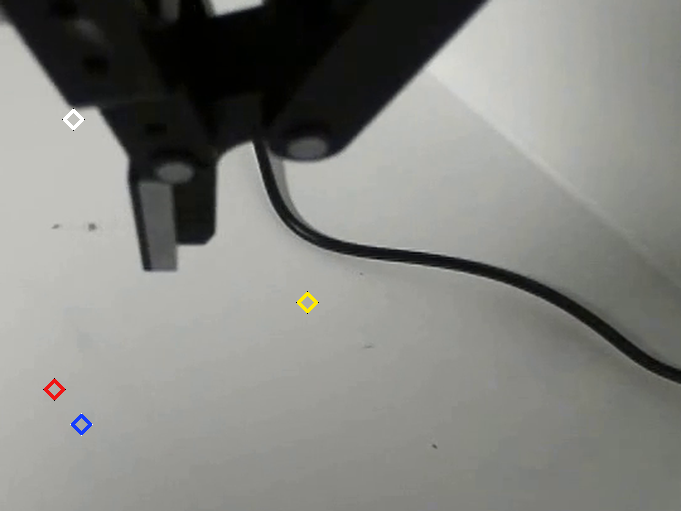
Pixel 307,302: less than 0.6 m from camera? yes
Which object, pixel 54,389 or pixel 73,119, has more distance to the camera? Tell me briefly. Pixel 73,119, by depth.
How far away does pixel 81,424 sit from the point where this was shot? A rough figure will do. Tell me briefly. I'd estimate 0.38 m.
